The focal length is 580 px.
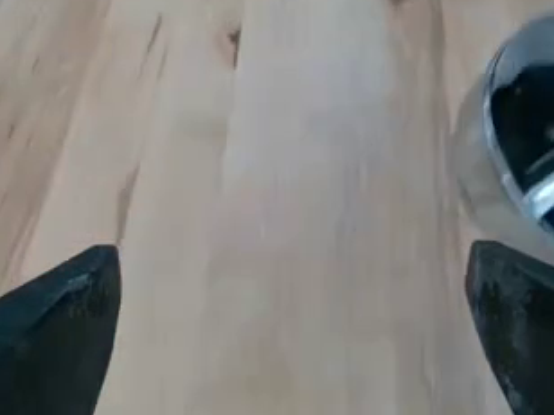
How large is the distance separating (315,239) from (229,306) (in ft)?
0.18

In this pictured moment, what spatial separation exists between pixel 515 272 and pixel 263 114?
0.827 feet

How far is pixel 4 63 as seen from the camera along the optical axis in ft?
1.10

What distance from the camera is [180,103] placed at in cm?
33.2

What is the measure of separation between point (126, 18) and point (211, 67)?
69 mm

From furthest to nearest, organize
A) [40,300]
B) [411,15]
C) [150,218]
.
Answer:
[411,15] > [150,218] > [40,300]

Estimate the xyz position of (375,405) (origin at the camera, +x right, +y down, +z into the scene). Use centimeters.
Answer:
(4.1, 8.4, 25.5)

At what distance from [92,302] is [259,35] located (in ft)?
1.00

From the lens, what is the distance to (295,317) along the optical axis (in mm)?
272

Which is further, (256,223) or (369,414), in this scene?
(256,223)

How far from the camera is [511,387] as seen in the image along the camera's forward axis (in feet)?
0.32

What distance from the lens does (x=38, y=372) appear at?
0.236ft

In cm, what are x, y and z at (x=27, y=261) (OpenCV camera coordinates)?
(-12.0, 2.6, 27.3)

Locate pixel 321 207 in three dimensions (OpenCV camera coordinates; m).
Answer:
(0.022, 0.000, 0.304)

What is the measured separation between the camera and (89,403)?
90mm

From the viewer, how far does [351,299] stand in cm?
27.9

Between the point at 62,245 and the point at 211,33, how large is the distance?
16.7cm

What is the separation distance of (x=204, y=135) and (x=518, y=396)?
250 millimetres

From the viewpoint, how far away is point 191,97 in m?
0.33

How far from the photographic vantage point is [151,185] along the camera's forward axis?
0.30 meters

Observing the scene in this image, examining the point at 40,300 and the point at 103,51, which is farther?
the point at 103,51

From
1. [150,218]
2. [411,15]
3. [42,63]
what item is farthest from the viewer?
[411,15]

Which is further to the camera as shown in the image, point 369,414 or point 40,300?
point 369,414
